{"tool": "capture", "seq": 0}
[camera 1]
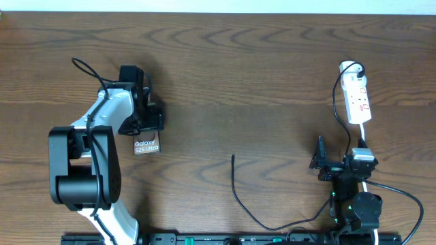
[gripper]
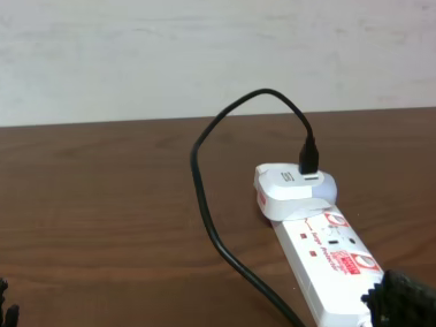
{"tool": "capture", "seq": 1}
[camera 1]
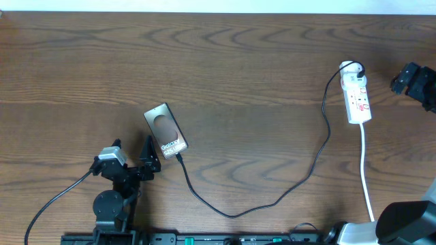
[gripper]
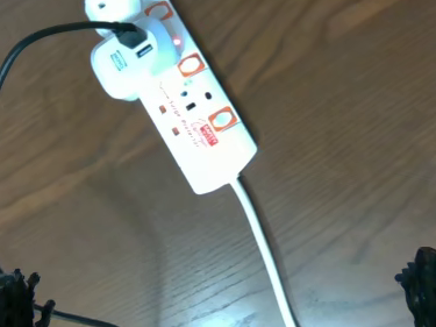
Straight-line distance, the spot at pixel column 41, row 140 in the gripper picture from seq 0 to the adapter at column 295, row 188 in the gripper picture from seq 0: 39.0 cm.
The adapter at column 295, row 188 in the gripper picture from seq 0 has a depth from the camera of 34.2 cm.
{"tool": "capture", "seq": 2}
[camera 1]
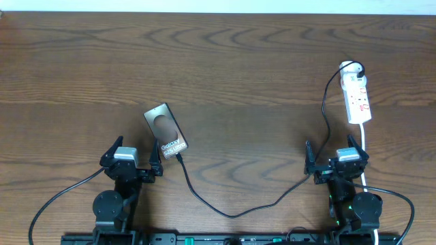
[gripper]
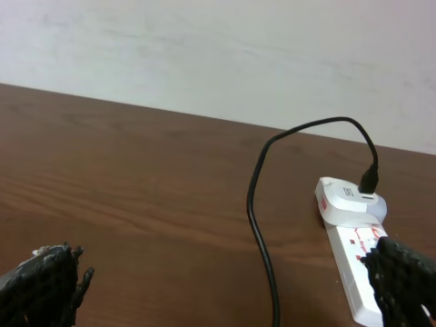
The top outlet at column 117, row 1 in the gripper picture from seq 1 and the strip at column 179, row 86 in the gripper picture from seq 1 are 9.2 cm apart.
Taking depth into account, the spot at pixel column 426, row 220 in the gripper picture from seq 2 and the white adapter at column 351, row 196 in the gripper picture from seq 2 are 15.7 cm apart.
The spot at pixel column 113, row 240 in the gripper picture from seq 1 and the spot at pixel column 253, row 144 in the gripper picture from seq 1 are 16.2 cm apart.
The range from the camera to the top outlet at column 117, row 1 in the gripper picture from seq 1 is 32.0 cm.
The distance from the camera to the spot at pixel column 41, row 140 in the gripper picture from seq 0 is 53.5 cm.
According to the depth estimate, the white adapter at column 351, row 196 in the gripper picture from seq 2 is 33.0 cm from the camera.
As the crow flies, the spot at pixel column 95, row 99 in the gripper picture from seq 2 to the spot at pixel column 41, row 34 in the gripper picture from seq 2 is 15.5 cm.
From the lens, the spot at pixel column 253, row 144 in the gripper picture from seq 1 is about 32.5 cm away.
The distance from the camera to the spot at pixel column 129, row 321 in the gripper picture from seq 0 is 27.3 cm.
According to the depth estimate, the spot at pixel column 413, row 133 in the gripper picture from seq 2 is 58.1 cm from the camera.
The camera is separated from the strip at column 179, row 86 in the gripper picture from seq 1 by 32.0 cm.
